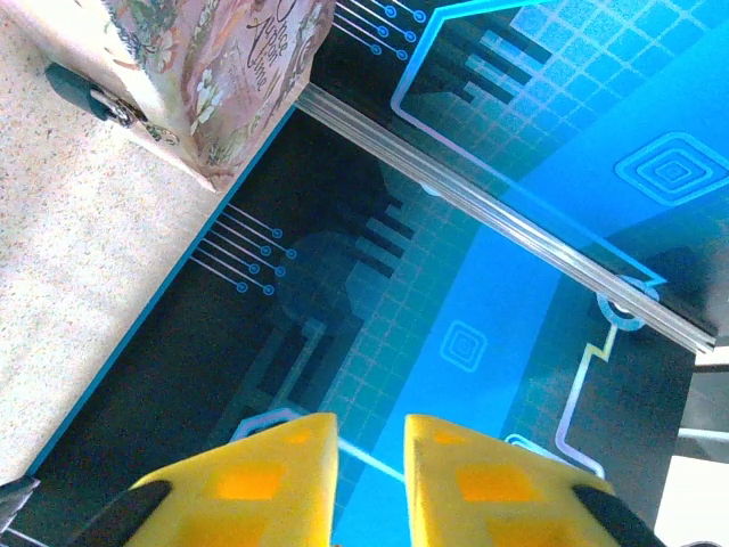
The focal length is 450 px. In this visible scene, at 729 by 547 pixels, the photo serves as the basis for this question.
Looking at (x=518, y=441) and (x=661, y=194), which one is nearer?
(x=661, y=194)

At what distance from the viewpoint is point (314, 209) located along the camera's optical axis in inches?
31.32

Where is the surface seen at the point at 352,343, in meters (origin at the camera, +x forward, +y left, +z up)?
(0.752, 0.020, -0.120)

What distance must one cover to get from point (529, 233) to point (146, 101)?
2.581 feet

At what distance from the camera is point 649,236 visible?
29.70 inches

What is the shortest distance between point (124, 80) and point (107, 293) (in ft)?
1.17

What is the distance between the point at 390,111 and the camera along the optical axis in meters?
0.78

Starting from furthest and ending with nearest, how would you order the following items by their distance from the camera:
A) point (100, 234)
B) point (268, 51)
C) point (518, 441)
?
point (518, 441) → point (100, 234) → point (268, 51)

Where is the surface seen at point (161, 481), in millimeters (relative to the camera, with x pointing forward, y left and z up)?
(63, 29, -30)

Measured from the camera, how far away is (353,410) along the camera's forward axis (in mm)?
727

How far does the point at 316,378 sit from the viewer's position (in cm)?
72.4

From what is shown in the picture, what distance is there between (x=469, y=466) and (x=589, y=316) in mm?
911

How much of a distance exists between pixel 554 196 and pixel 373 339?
1.324 feet

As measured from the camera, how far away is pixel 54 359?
44.1 centimetres

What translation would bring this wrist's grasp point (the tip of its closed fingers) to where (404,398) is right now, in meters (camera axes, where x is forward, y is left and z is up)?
(0.658, -0.067, -0.178)

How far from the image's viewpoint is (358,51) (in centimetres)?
69.8

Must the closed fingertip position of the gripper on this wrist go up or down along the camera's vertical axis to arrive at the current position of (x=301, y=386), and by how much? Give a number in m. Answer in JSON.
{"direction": "down", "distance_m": 0.150}

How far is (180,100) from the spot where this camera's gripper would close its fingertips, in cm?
18.6

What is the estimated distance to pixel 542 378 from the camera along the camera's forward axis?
81.7 centimetres

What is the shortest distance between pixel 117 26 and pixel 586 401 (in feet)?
2.96

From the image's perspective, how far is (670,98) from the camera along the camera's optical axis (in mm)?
533

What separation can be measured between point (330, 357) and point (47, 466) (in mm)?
423

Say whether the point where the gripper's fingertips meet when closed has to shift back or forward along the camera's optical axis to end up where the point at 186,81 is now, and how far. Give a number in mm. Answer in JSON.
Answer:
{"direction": "forward", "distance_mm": 111}

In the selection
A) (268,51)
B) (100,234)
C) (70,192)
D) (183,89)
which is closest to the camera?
(183,89)

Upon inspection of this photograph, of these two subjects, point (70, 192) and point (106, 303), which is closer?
point (70, 192)

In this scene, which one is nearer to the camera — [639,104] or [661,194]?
[639,104]

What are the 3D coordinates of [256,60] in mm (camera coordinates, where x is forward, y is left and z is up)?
(270, 66, 130)
